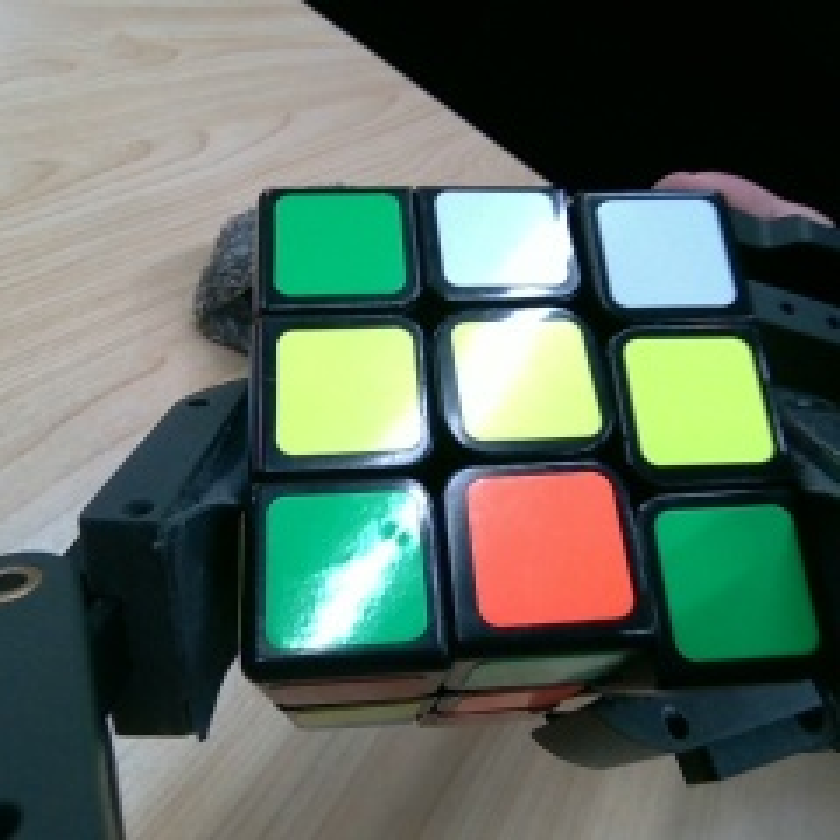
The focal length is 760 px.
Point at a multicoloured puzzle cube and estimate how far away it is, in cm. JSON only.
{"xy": [526, 547], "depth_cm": 7.8}
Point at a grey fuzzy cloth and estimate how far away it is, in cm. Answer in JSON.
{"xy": [222, 299], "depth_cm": 24.2}
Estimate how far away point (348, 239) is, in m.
0.092
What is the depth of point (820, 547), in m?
0.080
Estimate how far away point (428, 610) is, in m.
0.075
